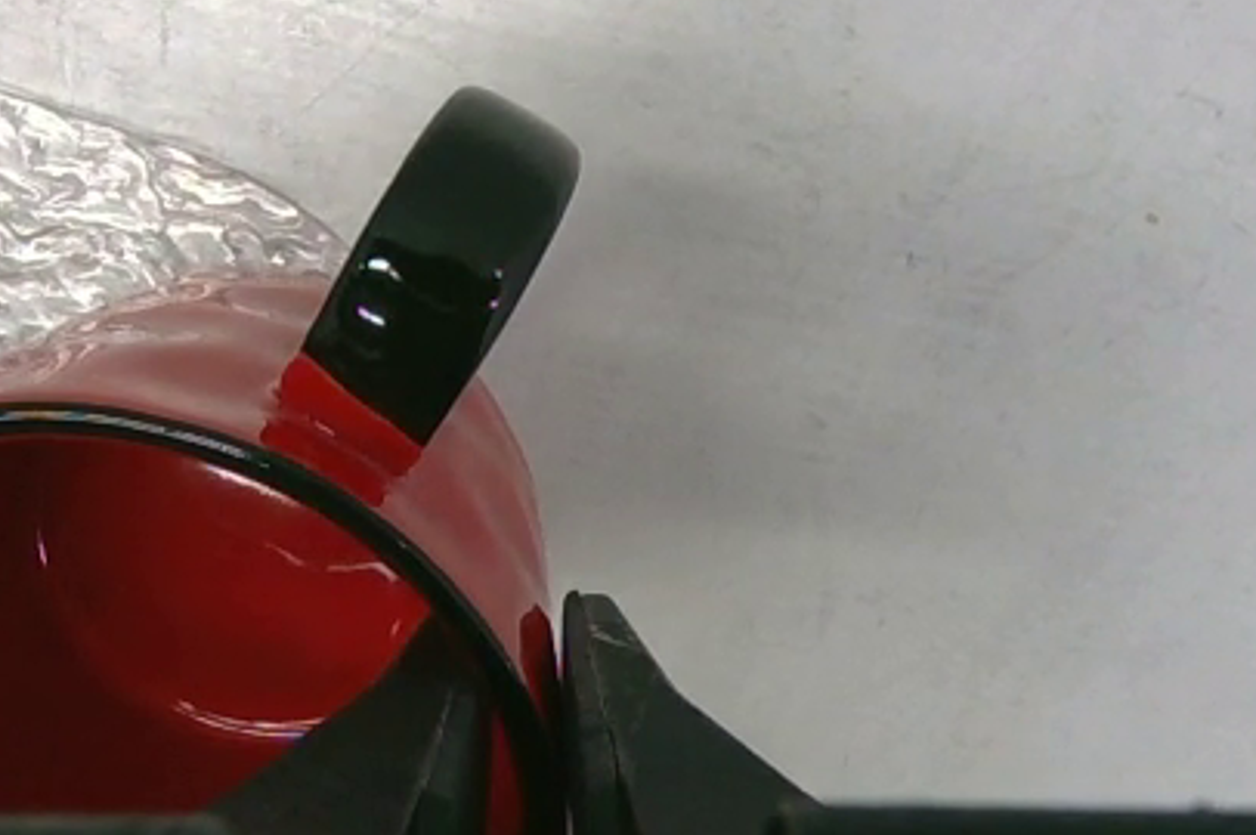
How far is the red mug from me, looking through this camera?
(A) 18.6 centimeters
(B) 194.4 centimeters
(C) 40.6 centimeters
(D) 88.9 centimeters
(A) 18.6 centimeters
How much jaw opening does the black handle require?
(A) 1.4 centimeters
(B) 2.8 centimeters
(A) 1.4 centimeters
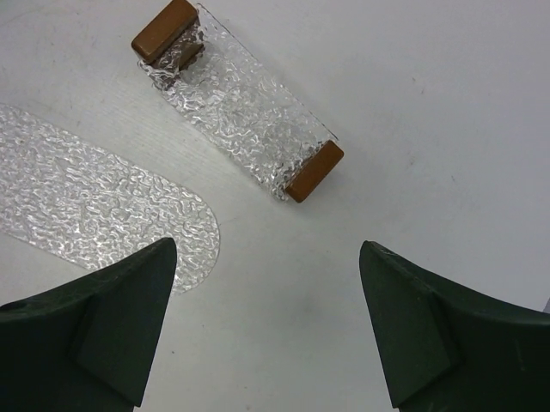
How far is the brown block at (329, 154) from me, looking through this camera?
(A) 144.7 centimeters
(B) 28.7 centimeters
(C) 84.4 centimeters
(D) 49.2 centimeters
(B) 28.7 centimeters
How much jaw opening does the brown block at (329, 154) require? (Unit: cm)
1.9 centimeters
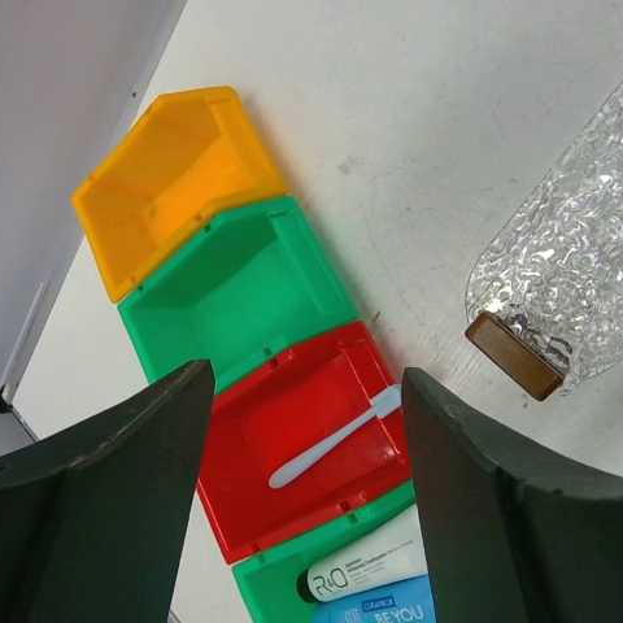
How far is the blue tube at (404, 602) from me, looking through this camera?
(A) 36.7 centimeters
(B) 75.8 centimeters
(A) 36.7 centimeters
